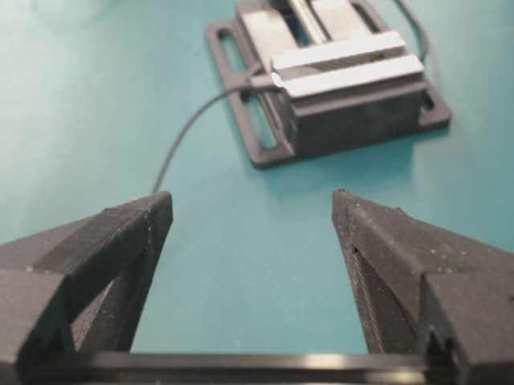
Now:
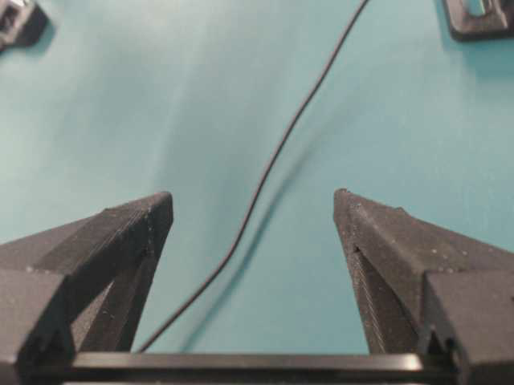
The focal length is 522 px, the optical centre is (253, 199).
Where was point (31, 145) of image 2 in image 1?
out of view
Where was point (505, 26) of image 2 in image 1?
[292, 154]
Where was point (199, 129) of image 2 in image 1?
hidden
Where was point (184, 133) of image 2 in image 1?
hidden
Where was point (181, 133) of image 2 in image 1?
hidden
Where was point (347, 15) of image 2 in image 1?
[164, 156]
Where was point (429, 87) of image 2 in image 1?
[239, 209]
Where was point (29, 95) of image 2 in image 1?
out of view
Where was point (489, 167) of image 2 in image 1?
[296, 270]
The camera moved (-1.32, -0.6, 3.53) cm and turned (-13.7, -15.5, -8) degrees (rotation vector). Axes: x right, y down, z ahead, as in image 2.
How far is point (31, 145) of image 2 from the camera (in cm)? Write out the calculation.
Match in image 1: out of view, so can't triangulate
Depth: about 38.5 cm
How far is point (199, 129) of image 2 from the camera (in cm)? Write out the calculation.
Match in image 1: hidden, so can't triangulate
Depth: about 35.6 cm
